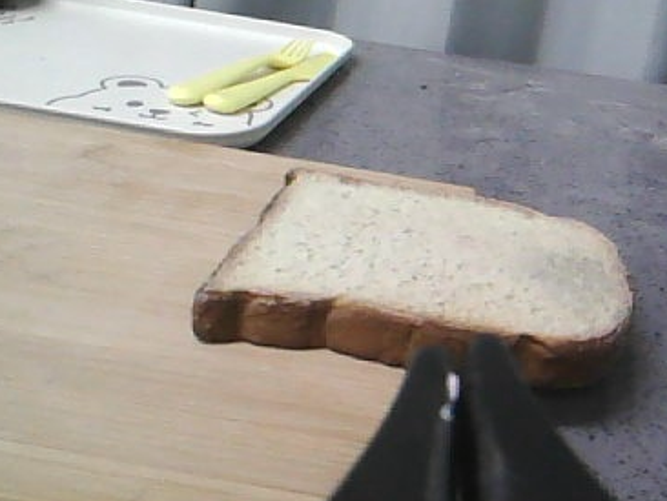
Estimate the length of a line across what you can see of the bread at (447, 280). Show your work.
Real size ≈ 13.8 cm
Edge pixels: (228, 251), (631, 305)
Apparent size = √((631 - 228)² + (305 - 251)²) = 407 px
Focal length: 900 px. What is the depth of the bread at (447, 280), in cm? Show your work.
Distance from the camera = focal length × real size / apparent size = 900 × 13.8 / 407 = 30.5 cm
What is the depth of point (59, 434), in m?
0.231
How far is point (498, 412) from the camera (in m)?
0.093
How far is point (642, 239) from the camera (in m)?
0.439
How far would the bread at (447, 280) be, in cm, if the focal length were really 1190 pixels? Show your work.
Distance from the camera = focal length × real size / apparent size = 1190 × 13.8 / 407 = 40.3 cm
